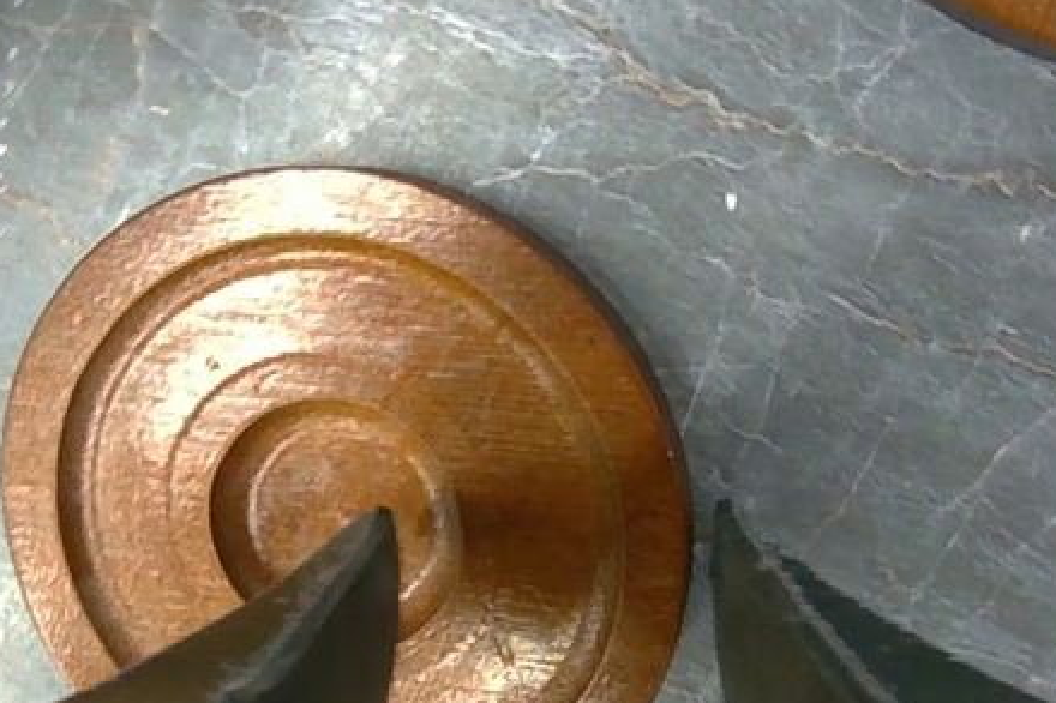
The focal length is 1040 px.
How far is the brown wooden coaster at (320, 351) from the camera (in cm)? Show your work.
Real size: about 10.8 cm
Opposite edges: (45, 310), (665, 666)
Size in the image = sqrt((665 - 45)^2 + (666 - 310)^2) = 715 px
Distance = focal length * real size / size in the image = 1040 * 10.8 / 715 = 15.7 cm
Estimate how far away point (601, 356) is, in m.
0.15
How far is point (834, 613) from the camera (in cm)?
10.3
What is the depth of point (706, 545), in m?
0.16
